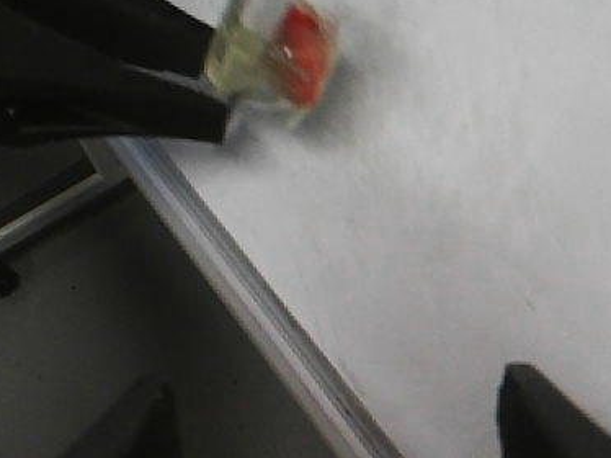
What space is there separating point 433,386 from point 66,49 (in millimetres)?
147

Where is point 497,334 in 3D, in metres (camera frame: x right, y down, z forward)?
(0.055, 0.030, 0.230)

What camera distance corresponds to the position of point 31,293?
1.28m

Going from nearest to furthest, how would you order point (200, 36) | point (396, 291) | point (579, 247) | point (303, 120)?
point (579, 247) < point (200, 36) < point (396, 291) < point (303, 120)

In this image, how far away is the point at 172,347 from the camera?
119.8 centimetres

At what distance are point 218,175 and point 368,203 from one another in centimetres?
7.3

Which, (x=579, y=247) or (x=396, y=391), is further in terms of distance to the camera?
(x=396, y=391)

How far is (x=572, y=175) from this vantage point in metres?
0.21

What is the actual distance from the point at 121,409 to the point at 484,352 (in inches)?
6.07

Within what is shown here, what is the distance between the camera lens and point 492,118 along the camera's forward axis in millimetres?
225

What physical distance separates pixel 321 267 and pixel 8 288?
112.1 centimetres

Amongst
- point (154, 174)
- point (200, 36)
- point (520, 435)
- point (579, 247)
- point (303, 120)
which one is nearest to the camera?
point (520, 435)

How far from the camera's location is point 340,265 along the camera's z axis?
26.8 cm

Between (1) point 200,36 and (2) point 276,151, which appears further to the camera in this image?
(2) point 276,151

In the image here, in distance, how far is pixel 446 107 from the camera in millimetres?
235

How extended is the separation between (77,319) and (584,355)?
3.693 ft

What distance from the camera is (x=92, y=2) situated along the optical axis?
0.23 meters

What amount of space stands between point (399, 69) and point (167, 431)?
0.550 feet

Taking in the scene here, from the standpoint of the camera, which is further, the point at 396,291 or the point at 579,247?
the point at 396,291

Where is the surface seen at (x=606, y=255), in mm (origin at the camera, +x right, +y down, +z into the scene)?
(78, 7, 205)

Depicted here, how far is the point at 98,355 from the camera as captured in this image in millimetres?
1215

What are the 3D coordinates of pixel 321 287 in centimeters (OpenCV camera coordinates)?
(0.5, 2.0, 27.5)

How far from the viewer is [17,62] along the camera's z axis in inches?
8.66
